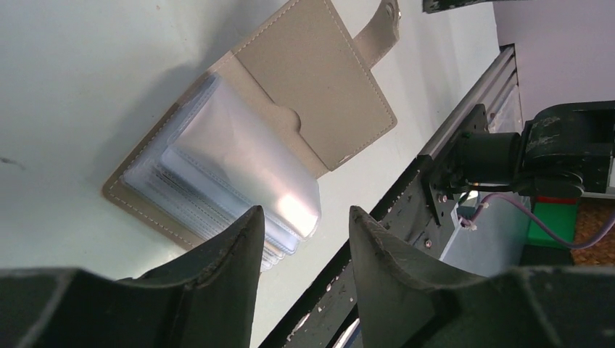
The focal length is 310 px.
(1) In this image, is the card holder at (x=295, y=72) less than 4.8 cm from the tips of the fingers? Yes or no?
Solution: no
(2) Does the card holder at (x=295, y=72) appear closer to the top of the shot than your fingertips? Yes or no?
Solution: yes
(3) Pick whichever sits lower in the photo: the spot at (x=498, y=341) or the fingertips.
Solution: the spot at (x=498, y=341)
